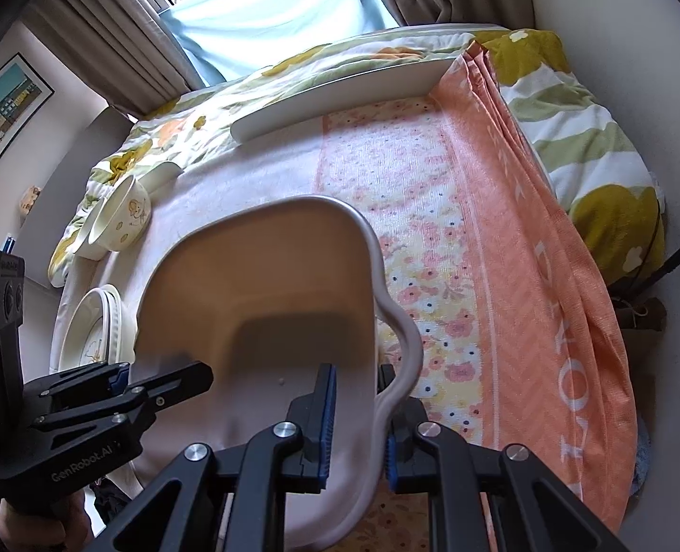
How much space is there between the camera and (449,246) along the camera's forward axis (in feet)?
0.520

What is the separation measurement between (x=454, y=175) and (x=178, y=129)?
1279 mm

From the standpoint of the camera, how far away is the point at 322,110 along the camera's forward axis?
10.43 inches

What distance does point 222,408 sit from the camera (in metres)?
0.164

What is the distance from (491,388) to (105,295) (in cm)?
31.9

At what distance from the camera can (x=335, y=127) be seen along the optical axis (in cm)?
25.5

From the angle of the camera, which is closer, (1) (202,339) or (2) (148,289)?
(2) (148,289)

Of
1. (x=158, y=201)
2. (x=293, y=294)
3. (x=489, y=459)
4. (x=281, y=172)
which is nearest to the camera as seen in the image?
(x=489, y=459)

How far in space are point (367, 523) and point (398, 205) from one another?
0.189 metres

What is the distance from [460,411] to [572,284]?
0.253 feet

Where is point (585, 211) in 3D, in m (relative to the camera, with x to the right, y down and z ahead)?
(0.338, -0.100, 0.290)

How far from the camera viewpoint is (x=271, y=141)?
285mm

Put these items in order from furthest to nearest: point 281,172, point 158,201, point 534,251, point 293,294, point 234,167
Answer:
point 158,201, point 234,167, point 281,172, point 293,294, point 534,251

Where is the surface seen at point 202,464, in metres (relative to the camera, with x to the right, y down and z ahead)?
(-0.037, 0.048, 0.058)

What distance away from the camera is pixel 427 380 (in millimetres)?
130

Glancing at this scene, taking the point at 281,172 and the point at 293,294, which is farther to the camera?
the point at 281,172

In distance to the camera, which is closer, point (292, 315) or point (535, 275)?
point (535, 275)

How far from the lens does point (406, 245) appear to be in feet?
0.558

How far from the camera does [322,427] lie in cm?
7.7

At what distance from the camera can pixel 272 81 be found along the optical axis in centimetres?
85.8

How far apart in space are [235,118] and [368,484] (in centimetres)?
102.1

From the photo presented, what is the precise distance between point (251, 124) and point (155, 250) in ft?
0.595

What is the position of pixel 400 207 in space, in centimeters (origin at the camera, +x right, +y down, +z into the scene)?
(3.9, -4.5, 18.4)
